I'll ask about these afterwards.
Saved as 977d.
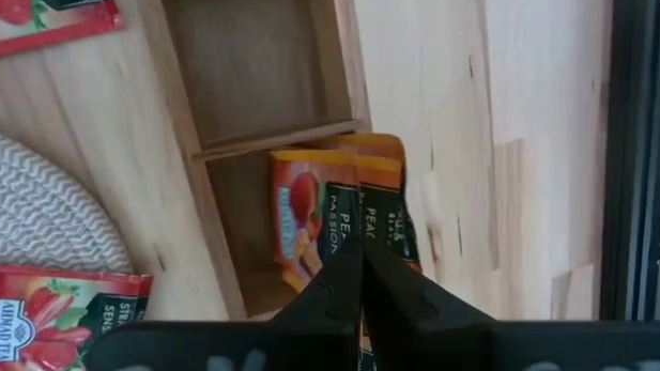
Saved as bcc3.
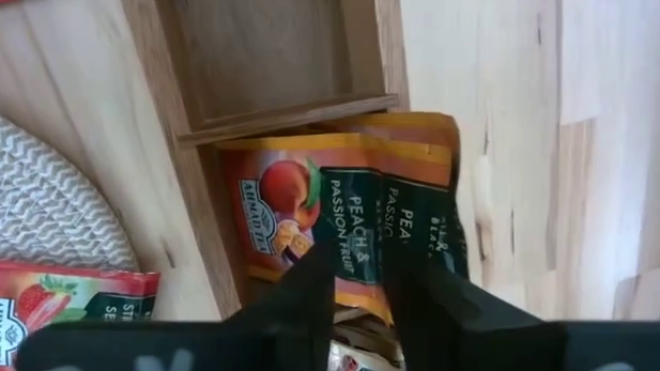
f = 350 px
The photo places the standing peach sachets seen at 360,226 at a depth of 114 millimeters.
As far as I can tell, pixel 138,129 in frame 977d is 170 millimeters from the camera.
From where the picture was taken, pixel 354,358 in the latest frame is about 134 millimeters away.
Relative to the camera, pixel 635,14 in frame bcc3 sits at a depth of 182 millimeters.
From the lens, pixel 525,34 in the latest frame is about 171 millimeters away.
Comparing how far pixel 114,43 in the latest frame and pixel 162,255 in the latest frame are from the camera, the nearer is pixel 114,43 in the latest frame.
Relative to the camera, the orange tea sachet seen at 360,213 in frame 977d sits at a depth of 134 millimeters.
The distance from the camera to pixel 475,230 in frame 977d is 239 millimeters.
